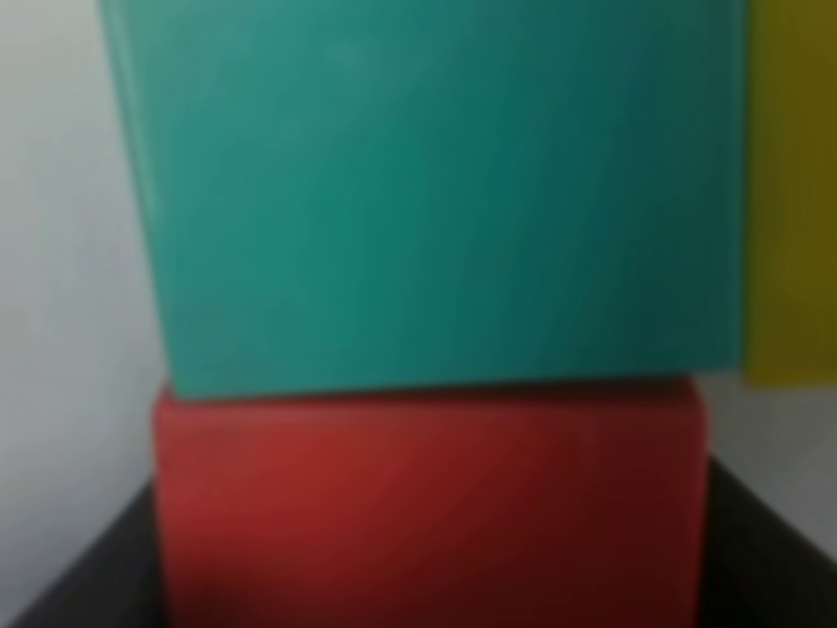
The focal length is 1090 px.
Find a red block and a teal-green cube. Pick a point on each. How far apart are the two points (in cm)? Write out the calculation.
Red block: at (542, 508), depth ≈ 8.6 cm
Teal-green cube: at (425, 18), depth ≈ 7.2 cm
Gap across the image ≈ 3.7 cm
Depth gap = 8.6 - 7.2 = 1.4 cm
Straight-line distance = √(gap across the image² + depth gap²) = √(3.7² + 1.4²) = 4.0 cm
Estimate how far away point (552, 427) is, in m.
0.084
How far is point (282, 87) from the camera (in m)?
0.074
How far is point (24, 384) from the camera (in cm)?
11.7
